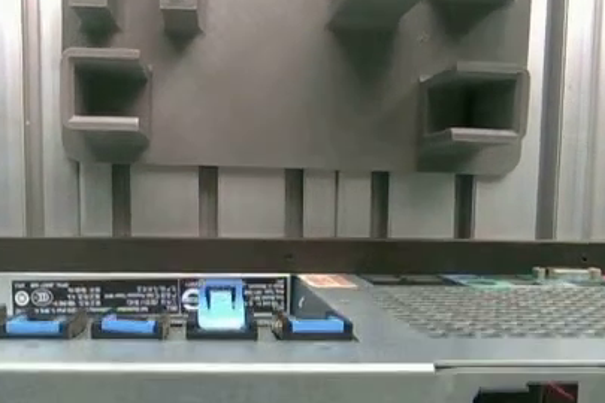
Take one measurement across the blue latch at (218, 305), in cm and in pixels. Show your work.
Real span ~ 1.1 cm
Opposite edges: (199, 305), (245, 305)
Span in pixels = 245 - 199 = 46 px
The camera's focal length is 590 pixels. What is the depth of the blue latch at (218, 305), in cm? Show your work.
Distance = focal length * real span / span in pixels = 590 * 1.1 / 46 = 14.1 cm
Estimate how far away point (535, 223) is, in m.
0.276
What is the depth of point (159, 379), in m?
0.104
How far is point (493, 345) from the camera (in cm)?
12.2
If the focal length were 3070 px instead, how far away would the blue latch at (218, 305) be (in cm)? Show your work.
Distance = focal length * real span / span in pixels = 3070 * 1.1 / 46 = 73.4 cm
